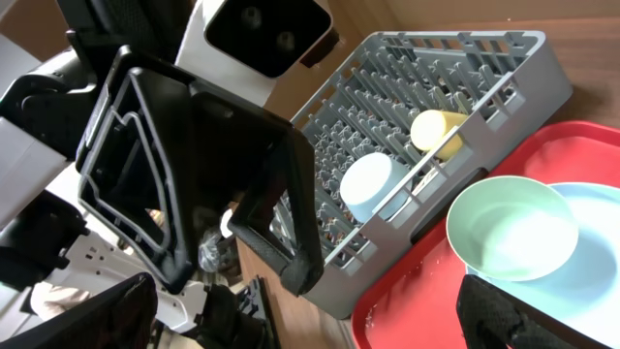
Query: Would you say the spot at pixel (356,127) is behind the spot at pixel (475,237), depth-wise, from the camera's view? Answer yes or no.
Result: Yes
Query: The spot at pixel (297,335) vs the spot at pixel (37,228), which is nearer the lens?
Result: spot at pixel (37,228)
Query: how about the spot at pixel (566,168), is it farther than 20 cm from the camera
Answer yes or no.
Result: Yes
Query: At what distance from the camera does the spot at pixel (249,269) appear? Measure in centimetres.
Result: 74
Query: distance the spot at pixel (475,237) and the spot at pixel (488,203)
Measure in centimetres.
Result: 5
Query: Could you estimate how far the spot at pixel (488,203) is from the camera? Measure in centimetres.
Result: 37
